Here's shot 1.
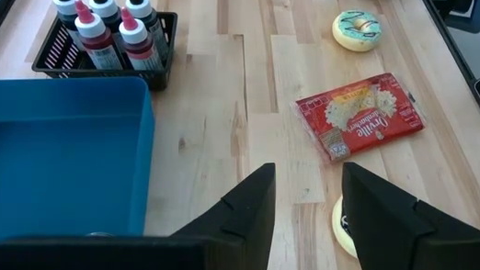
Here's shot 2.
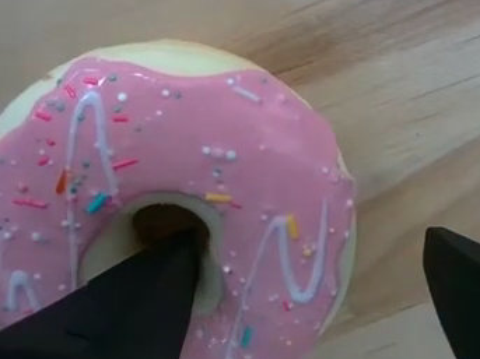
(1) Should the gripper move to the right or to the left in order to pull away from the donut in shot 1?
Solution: left
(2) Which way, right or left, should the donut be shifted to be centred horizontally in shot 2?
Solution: right
